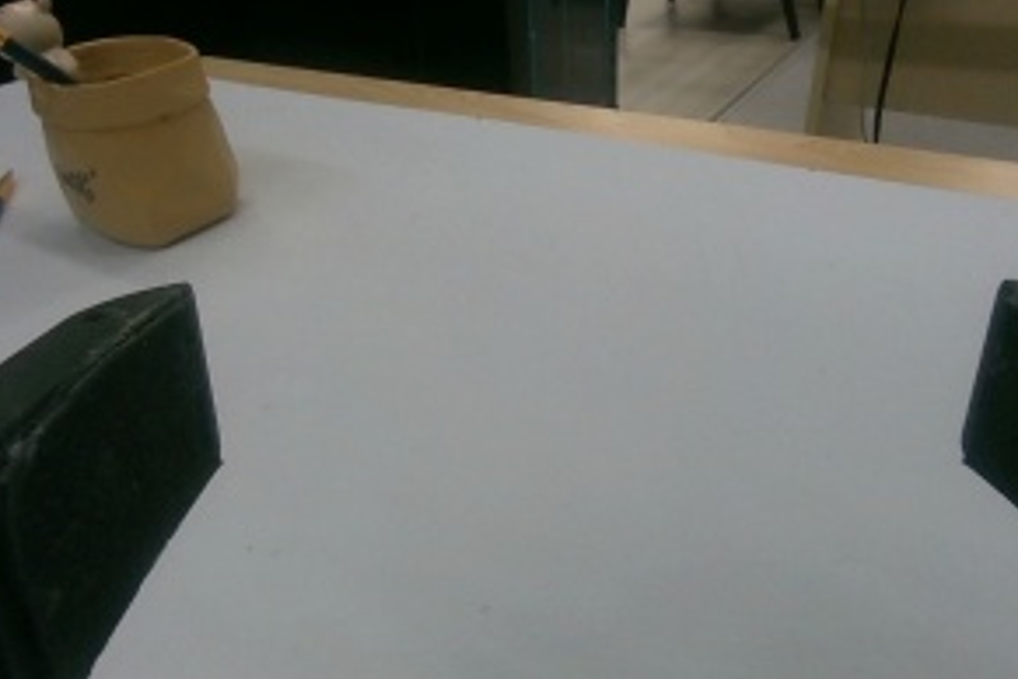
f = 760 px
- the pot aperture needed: 2.9 inches
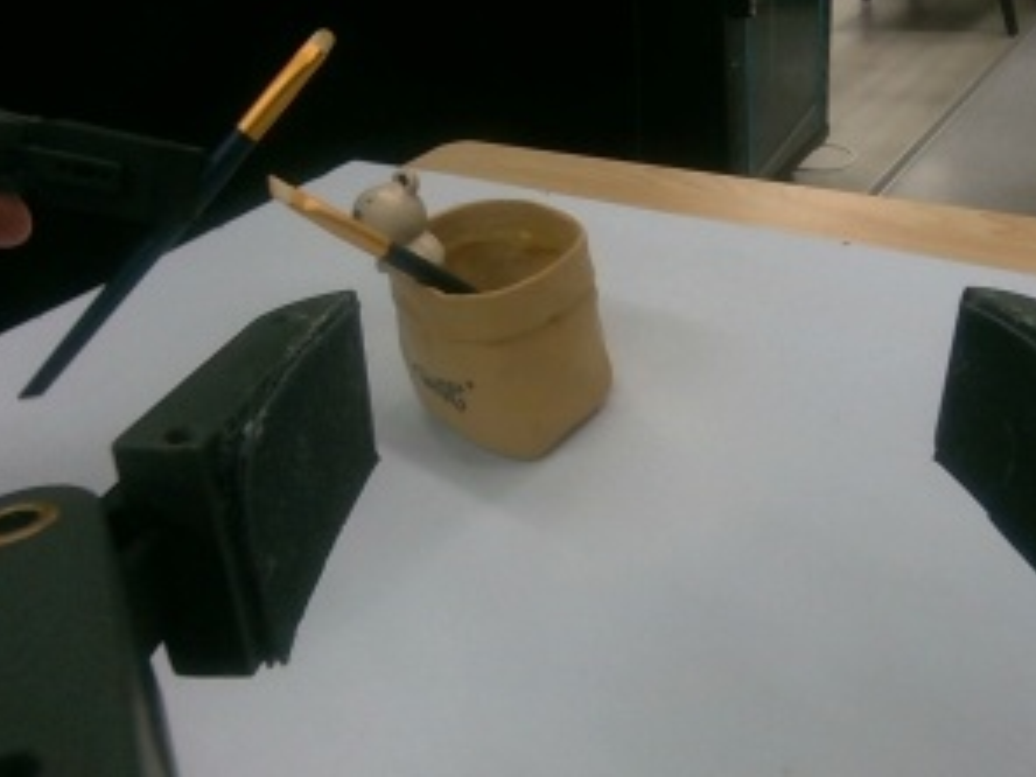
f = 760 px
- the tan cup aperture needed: 2.9 inches
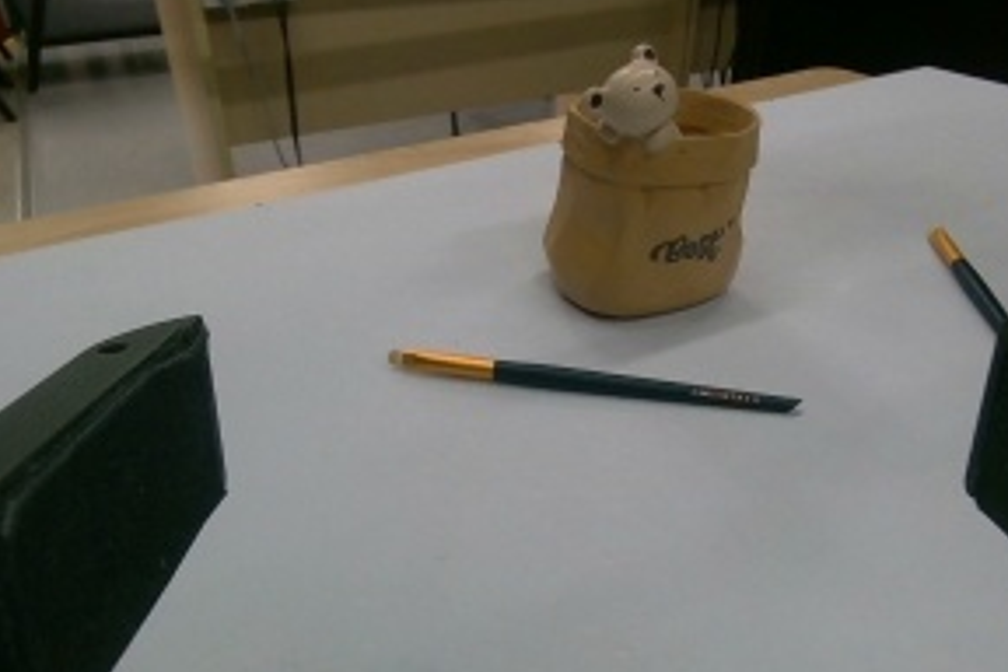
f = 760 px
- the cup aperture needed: 2.9 inches
